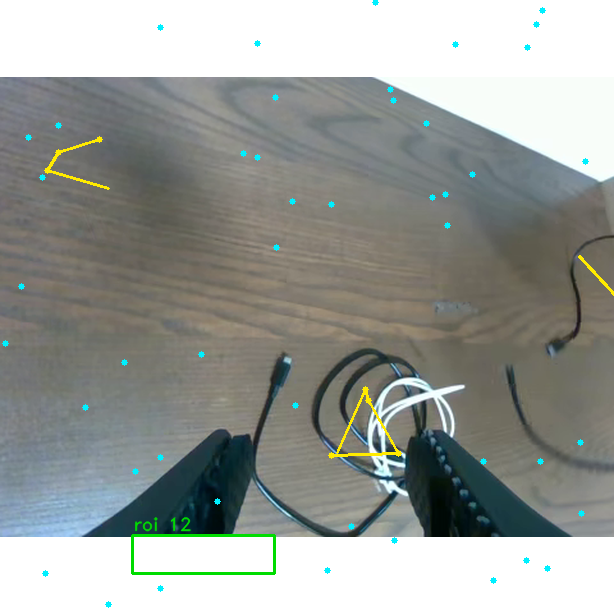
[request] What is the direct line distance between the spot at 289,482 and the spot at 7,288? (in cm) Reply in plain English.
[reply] Straight-line distance, the spot at 289,482 to the spot at 7,288: 25.7cm.
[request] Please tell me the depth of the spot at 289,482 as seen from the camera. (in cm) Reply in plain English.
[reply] Along the camera's viewing axis, the spot at 289,482 is 35.6cm out.
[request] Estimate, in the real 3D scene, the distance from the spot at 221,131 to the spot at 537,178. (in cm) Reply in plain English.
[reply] Straight-line distance, the spot at 221,131 to the spot at 537,178: 56.6cm.
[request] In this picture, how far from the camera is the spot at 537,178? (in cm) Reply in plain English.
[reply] From the lens, the spot at 537,178 is about 69.5cm away.
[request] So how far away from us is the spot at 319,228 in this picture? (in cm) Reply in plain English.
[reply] The spot at 319,228 lies at roughly 43.5cm from the camera.
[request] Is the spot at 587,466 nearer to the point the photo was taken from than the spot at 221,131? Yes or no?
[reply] No.
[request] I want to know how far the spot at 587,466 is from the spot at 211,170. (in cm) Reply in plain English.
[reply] From the spot at 587,466 to the spot at 211,170 it is 63.6cm.
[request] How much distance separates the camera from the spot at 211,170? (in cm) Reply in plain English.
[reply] The distance between the lens and the spot at 211,170 is 38.8cm.
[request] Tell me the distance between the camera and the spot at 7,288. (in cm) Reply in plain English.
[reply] The z-distance from the camera to the spot at 7,288 is 29.1cm.
